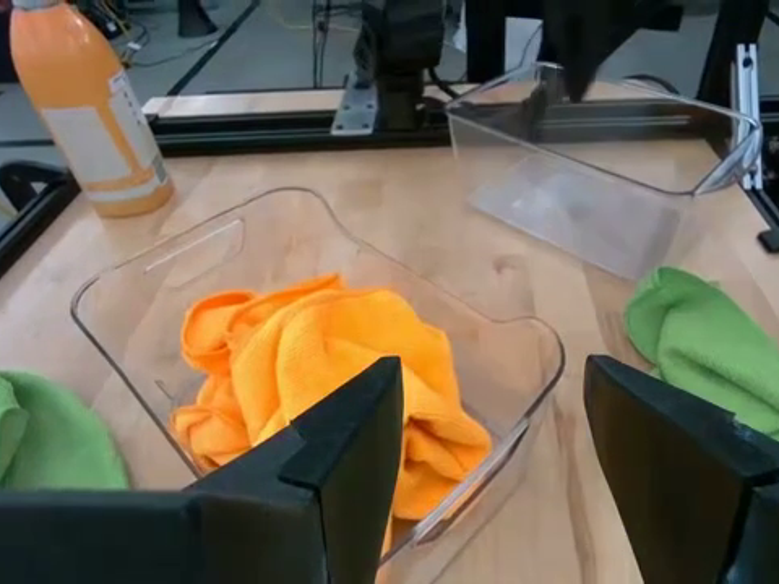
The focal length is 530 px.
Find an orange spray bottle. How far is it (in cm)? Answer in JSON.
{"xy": [73, 80], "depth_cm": 46.2}
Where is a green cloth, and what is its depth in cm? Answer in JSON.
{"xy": [716, 356], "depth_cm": 33.3}
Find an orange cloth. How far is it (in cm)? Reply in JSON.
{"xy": [279, 346], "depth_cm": 29.1}
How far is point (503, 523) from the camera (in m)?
0.30
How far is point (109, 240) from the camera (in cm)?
52.5
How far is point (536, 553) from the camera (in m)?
0.29
